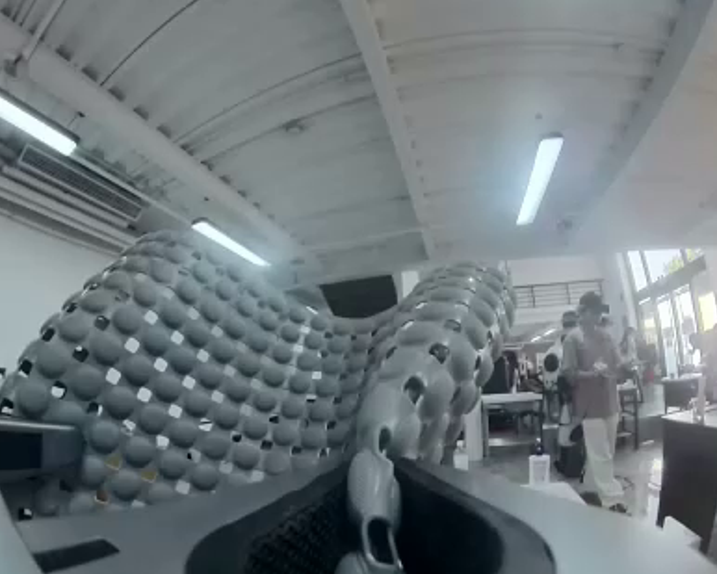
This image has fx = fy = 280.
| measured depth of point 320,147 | 214 cm |
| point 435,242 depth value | 360 cm |
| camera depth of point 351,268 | 400 cm |
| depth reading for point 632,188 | 216 cm |
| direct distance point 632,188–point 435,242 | 243 cm |
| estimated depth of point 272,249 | 362 cm |
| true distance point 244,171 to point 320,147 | 72 cm |
